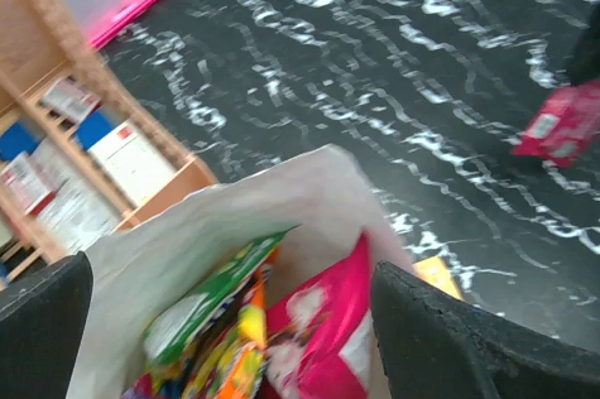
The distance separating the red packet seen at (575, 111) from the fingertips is 44.2 centimetres.
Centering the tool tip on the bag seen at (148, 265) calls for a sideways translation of 5.8 centimetres left.
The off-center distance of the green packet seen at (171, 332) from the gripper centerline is 4.2 centimetres left.
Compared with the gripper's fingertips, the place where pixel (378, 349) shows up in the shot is lower.
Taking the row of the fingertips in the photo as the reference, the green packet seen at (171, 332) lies below it.
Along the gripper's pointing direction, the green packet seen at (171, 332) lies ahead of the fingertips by 7.5 centimetres.
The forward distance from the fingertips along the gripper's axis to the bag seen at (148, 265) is 10.9 centimetres.
